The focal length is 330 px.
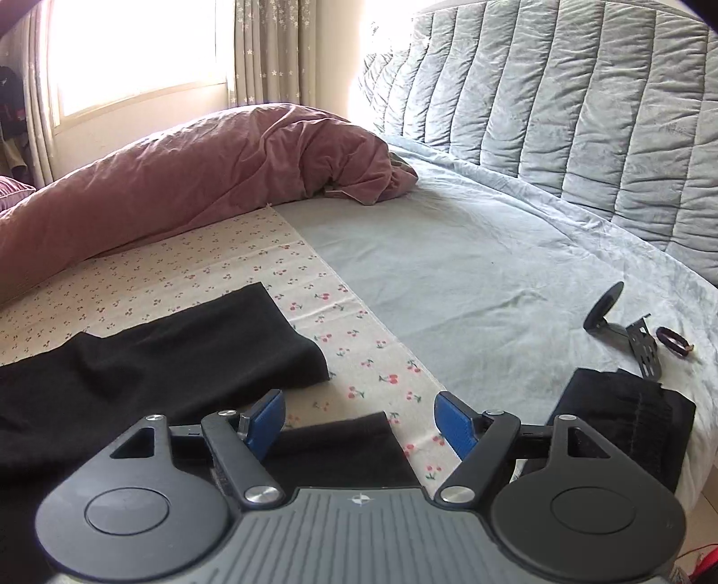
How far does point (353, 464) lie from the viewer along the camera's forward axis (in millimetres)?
222

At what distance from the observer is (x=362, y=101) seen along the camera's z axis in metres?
1.238

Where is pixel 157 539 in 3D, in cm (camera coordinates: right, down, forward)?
(-3.4, 3.6, 4.0)

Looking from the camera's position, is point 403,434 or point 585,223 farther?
point 585,223

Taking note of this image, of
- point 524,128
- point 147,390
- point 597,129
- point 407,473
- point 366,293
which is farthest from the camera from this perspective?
point 524,128

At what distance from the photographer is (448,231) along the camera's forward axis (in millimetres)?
552

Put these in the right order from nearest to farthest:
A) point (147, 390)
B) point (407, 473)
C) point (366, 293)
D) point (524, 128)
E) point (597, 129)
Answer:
point (407, 473) → point (147, 390) → point (366, 293) → point (597, 129) → point (524, 128)

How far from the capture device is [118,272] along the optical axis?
46.4 centimetres

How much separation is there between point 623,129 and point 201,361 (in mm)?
779

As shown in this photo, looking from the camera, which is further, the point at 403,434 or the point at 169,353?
the point at 169,353

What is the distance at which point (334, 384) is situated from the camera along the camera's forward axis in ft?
0.953

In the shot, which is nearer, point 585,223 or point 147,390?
point 147,390

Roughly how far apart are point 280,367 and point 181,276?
27.5 cm

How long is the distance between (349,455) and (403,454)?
3.8 centimetres

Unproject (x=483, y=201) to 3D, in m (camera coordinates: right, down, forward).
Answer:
(0.262, -0.263, 0.680)

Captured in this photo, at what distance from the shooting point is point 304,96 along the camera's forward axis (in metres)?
1.953

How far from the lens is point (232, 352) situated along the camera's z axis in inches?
12.21

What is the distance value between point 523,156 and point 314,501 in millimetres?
829

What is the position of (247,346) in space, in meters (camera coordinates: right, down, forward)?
(-0.113, 0.024, 0.318)

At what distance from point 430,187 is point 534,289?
43.7cm

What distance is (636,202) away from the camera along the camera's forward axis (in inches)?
17.66

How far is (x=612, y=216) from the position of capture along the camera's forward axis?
0.507 metres

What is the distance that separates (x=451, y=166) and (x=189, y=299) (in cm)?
75.9
